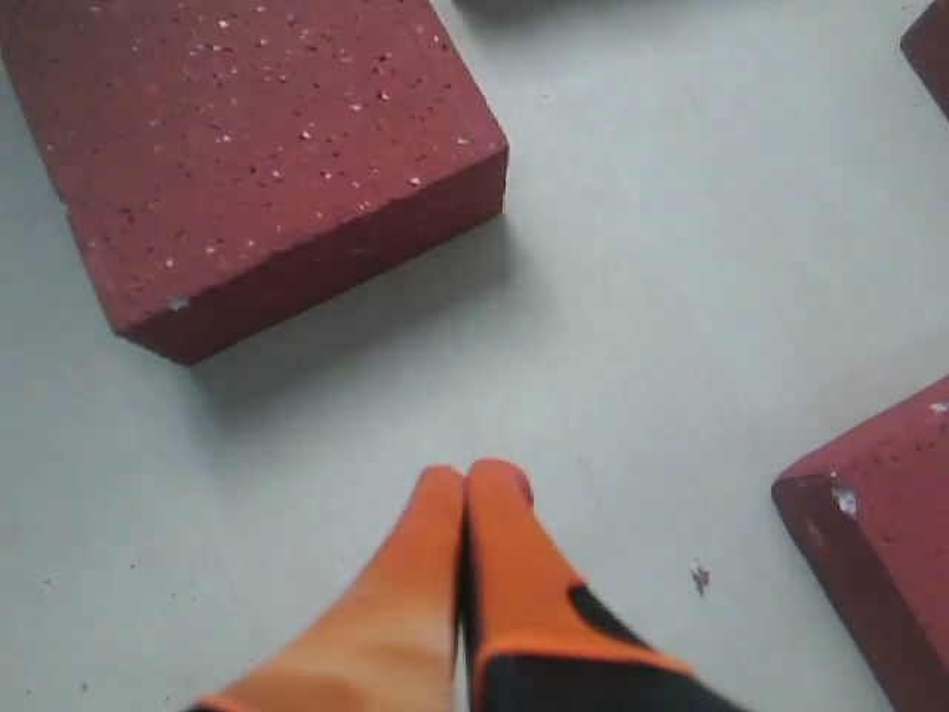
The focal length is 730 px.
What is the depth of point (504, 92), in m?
0.264
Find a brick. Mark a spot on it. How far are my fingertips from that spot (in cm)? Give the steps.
Where the fingertips would meet: pixel (468, 518), depth ≈ 12.0 cm
Brick: pixel (252, 156), depth ≈ 20.0 cm
Ahead = object depth - fingertip depth = 20.0 - 12.0 = 8.0 cm
Right of the fingertips ≈ -5.9 cm
Down from the fingertips ≈ -7.8 cm
Straight-line distance = √(ahead² + right² + down²) = √(8.0² + (-5.9)² + (-7.8)²) = 12.6 cm
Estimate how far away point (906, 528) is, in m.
0.181
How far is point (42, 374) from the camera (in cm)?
24.3
